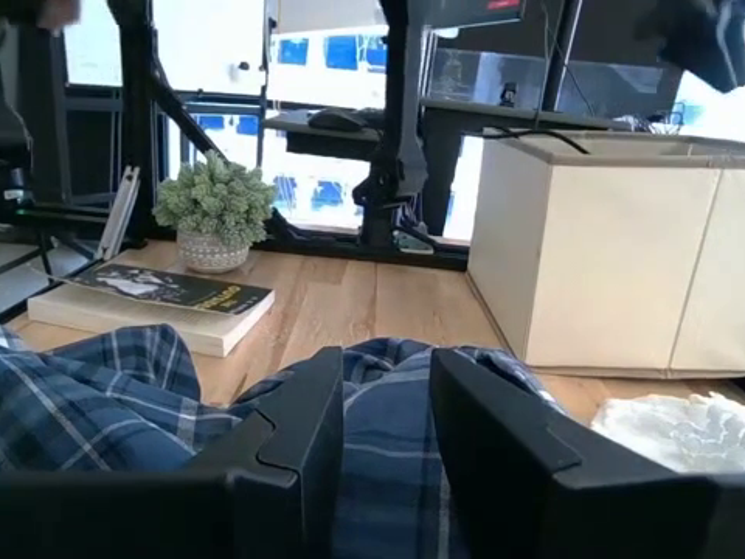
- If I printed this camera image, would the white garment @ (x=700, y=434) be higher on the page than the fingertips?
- No
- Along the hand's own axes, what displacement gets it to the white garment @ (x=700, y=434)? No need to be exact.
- Right by 23 centimeters, down by 15 centimeters, forward by 18 centimeters
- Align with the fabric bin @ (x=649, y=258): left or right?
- Right
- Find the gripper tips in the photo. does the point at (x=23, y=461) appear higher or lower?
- Lower
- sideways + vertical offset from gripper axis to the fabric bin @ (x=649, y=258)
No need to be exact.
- Right by 24 centimeters, down by 7 centimeters
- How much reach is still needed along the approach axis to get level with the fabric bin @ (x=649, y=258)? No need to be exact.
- 29 centimeters
